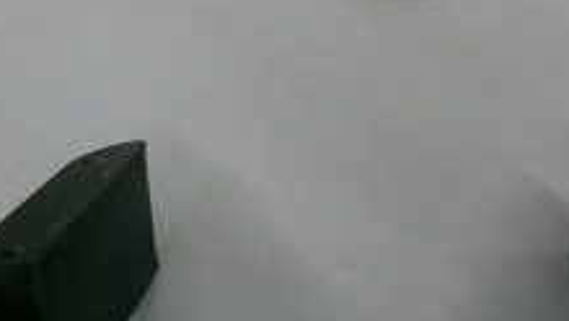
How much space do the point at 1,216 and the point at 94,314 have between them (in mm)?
48

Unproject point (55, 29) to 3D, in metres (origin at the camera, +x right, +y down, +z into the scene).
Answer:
(-0.051, -0.030, 0.129)

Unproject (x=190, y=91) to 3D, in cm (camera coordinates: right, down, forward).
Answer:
(-2.0, -1.4, 11.9)

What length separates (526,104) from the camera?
11.3cm

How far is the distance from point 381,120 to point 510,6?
0.144 ft

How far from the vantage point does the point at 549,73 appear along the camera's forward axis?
117 millimetres

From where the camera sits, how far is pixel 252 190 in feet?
0.357

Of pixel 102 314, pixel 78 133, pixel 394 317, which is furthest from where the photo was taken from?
pixel 78 133

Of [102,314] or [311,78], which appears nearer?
[102,314]

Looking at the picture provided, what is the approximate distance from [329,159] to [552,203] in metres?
0.043

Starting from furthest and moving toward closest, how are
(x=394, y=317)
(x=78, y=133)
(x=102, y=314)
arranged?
(x=78, y=133) > (x=394, y=317) > (x=102, y=314)

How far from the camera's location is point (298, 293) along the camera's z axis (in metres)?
0.099

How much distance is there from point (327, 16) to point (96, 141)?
0.056 m

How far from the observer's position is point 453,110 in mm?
114

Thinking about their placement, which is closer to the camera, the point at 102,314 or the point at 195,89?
the point at 102,314

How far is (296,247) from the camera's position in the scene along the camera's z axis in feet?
0.338

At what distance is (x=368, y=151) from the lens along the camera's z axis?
111mm

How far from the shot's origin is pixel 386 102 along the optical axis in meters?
0.115

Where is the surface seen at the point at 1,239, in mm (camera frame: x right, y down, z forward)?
(-31, 9, 64)

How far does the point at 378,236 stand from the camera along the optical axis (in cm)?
10.3

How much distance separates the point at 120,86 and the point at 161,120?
0.042 ft

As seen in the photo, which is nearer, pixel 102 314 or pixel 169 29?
pixel 102 314
